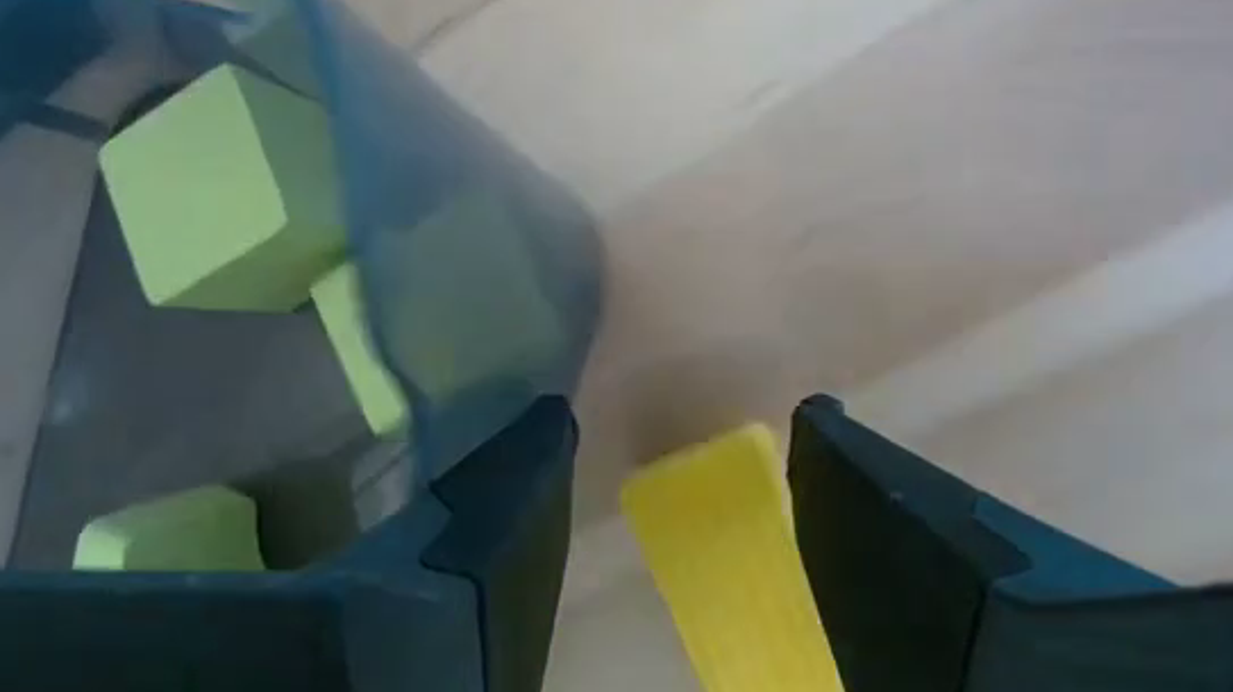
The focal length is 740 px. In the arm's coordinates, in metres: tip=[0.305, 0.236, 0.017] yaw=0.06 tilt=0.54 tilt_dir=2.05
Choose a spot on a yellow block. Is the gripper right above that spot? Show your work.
Yellow block: pixel (732, 577)
Spot straight below the gripper: (692, 436)
Error right in the picture ~ 0.008 m
Error up in the picture ~ -0.020 m
Picture right, in the arm's axes = (cos(yaw), sin(yaw)) = (cos(0.06), sin(0.06)) = (0.998, 0.060)
Picture up, in the arm's axes = (-sin(yaw), cos(yaw)) = (-0.060, 0.998)
Move = error right * picture right + error up * picture up = 0.008 * (0.998, 0.060) + (-0.020) * (-0.060, 0.998) = (0.009, -0.019) m
Goal = tip + move = (0.305, 0.236) + (0.009, -0.019) = (0.314, 0.217) m
Distance to move = sqrt(0.009**2 + (-0.019)**2) = 0.021 m
Lined up (within 0.02 m)? 0.021 >= 0.02, so no
